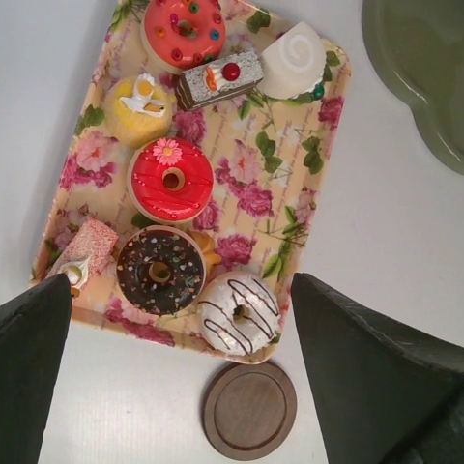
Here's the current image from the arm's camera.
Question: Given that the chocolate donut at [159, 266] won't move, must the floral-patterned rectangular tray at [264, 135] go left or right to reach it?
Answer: left

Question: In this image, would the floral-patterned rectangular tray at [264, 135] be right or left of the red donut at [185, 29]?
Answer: right

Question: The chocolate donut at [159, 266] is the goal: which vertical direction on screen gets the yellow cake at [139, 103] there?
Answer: down

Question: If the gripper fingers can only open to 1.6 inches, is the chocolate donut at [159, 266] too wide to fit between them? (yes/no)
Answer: Yes.

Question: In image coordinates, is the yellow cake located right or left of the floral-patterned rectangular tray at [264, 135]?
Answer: left

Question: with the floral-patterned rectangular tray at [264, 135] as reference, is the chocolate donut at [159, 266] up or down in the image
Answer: down

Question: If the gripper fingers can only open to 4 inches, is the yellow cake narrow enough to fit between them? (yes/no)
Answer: Yes.

